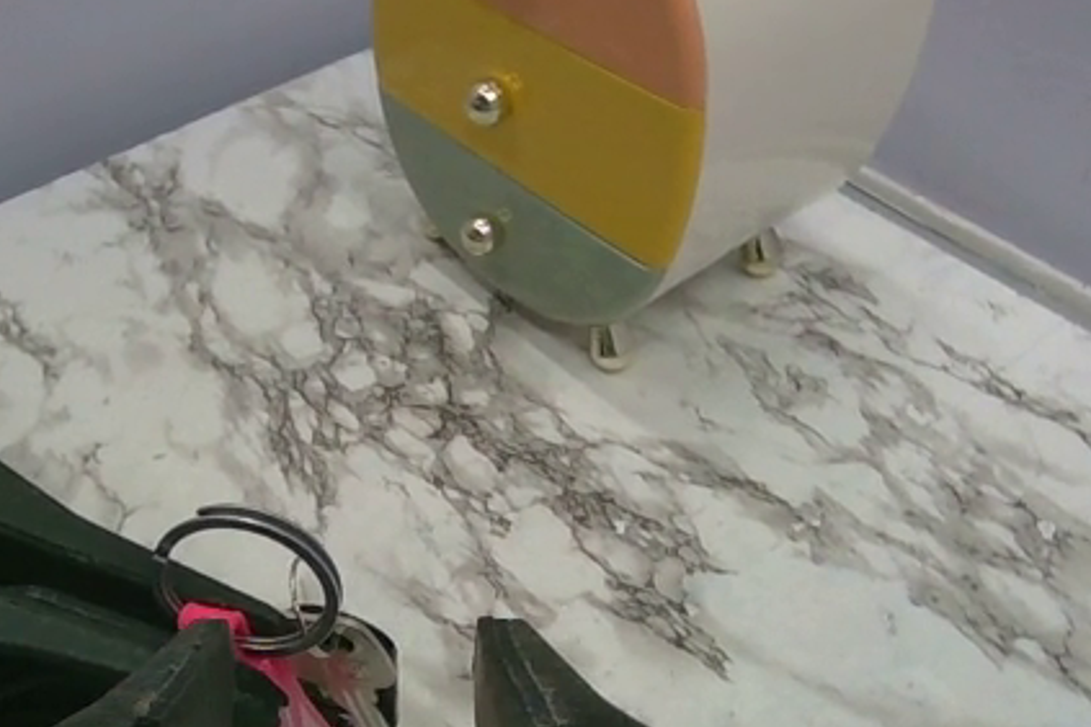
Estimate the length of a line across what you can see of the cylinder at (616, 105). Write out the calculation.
True size ≈ 26.9 cm
Edge pixels: (383, 105), (898, 105)
Apparent size = 898 − 383 = 515 px
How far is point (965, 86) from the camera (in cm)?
60.2
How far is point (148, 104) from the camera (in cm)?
75.7
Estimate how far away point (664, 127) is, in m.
0.421
